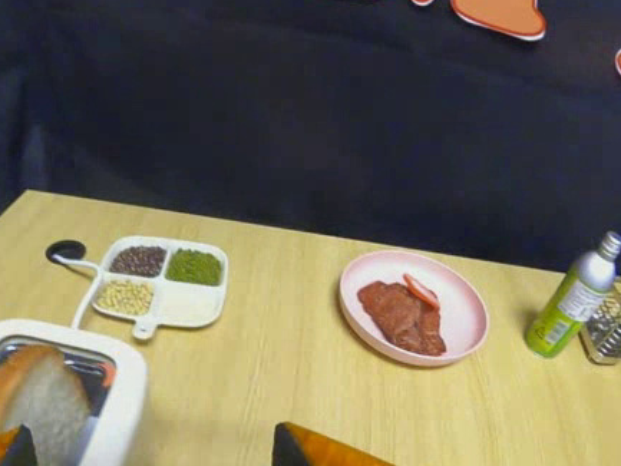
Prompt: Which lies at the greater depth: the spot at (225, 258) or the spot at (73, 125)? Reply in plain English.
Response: Of the two, the spot at (225, 258) and the spot at (73, 125), the farther is the spot at (73, 125).

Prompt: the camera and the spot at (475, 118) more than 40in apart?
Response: No

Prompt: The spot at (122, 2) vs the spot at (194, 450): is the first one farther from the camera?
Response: Yes

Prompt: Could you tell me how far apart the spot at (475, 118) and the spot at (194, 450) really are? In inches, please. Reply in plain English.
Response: Between the spot at (475, 118) and the spot at (194, 450), the distance is 25.8in.

